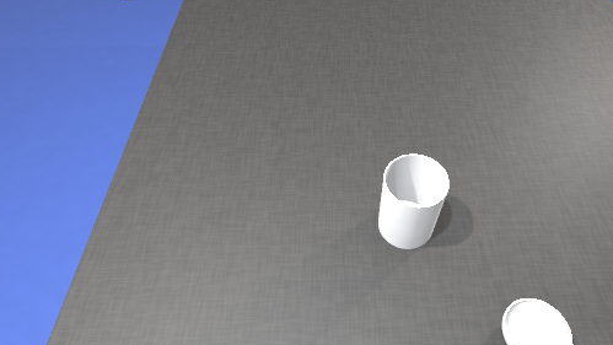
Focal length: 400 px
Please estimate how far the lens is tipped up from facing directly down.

36 deg

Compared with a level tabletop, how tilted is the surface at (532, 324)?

0 deg

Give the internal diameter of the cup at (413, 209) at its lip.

0.08m

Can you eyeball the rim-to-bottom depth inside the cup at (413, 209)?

0.12m

